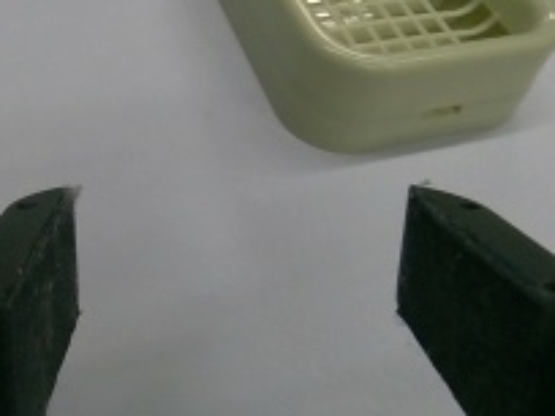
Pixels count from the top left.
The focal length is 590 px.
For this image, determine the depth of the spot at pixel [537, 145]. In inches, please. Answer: About 8.1 inches.
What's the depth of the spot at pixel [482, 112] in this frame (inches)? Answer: Estimated at 7.7 inches.
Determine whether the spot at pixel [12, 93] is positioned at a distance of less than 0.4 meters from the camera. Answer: Yes.
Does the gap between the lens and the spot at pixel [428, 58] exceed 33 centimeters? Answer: No.
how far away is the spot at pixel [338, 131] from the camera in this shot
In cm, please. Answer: Somewhere near 17.8 centimeters.
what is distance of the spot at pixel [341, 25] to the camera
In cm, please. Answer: About 19.4 centimeters from the camera.
